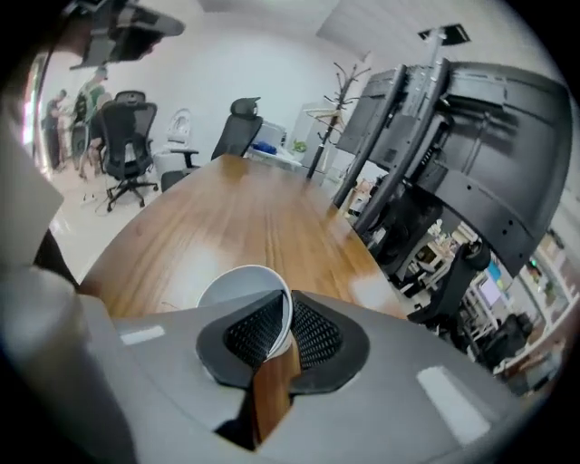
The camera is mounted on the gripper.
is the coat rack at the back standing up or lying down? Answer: it's standing upright.
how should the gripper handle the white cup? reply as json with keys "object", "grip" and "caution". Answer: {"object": "white cup", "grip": "close the fingers gently on the cup's wall", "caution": "don't squeeze too hard, and lift slowly in case there's something inside"}
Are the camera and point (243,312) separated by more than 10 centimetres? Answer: no
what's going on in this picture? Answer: a gripper with black textured fingers is at a white cup on a long wooden table, in an office with black chairs, a coat rack, a big dark screen seen from behind and people in the background.
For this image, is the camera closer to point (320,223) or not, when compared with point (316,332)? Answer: no
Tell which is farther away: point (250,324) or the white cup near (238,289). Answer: It's the white cup near (238,289).
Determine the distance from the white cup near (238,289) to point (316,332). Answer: Roughly 9.0 centimetres in a straight line.
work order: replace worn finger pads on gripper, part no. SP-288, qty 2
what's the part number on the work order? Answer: it's SP-288
